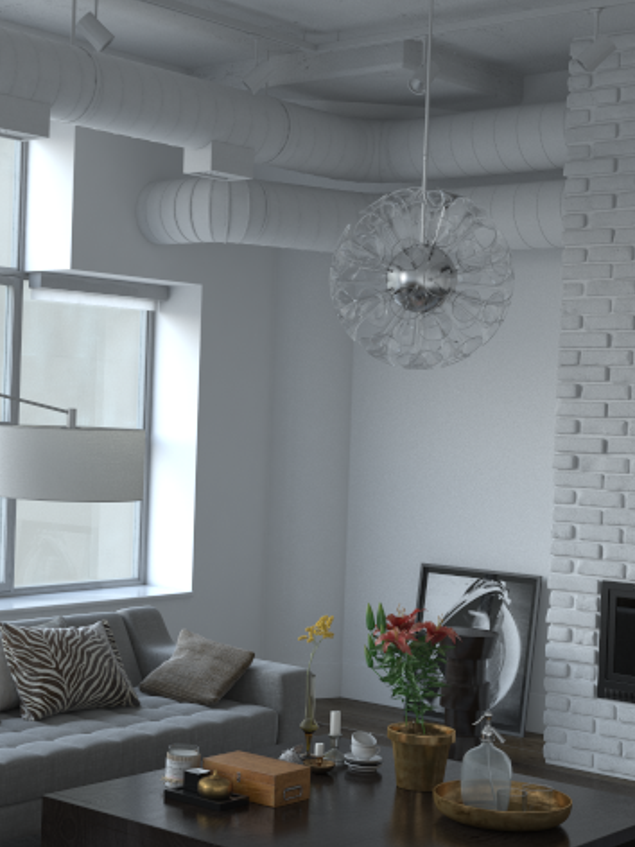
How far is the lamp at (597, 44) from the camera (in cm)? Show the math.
Endpoints: (603, 7), (571, 53)
Real size ≈ 21.6 cm
Size in pixels = √((603 - 571)² + (53 - 7)²) = 56 px
Focal length ≈ 1590 px
Distance from the camera = focal length × real size / size in pixels = 1590 × 21.6 / 56 = 613.3 cm
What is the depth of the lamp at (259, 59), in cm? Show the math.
Endpoints: (254, 40), (254, 93)
Real size ≈ 23.0 cm
Size in pixels = 93 - 40 = 53 px
Distance from the camera = focal length × real size / size in pixels = 1590 × 23.0 / 53 = 690.0 cm
